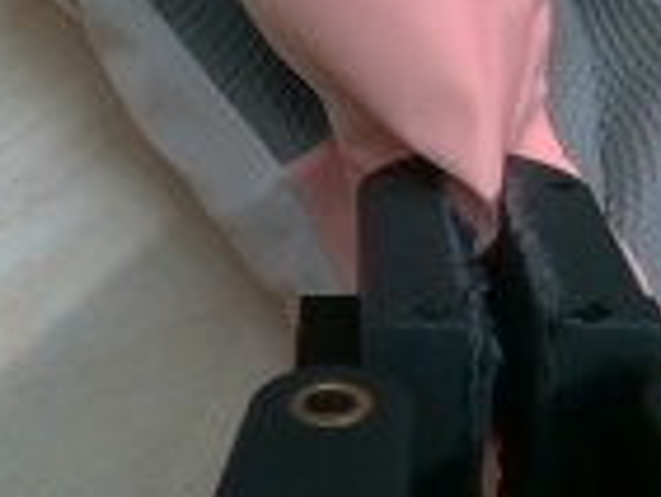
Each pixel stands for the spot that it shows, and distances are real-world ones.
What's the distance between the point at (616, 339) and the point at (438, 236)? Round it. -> 2 centimeters
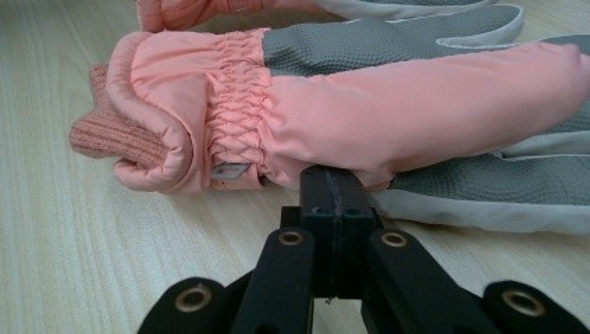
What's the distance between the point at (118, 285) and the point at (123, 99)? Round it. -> 8 centimeters
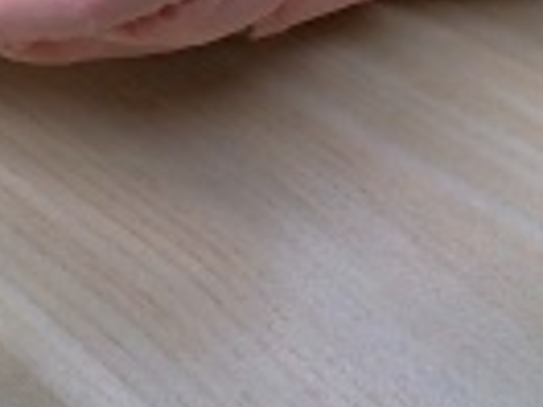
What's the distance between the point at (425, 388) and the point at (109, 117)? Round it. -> 6 centimeters
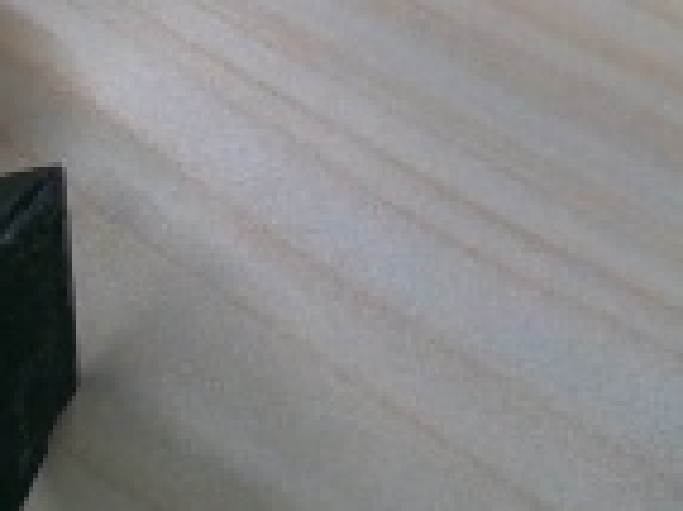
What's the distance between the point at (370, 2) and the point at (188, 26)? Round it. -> 2 centimeters
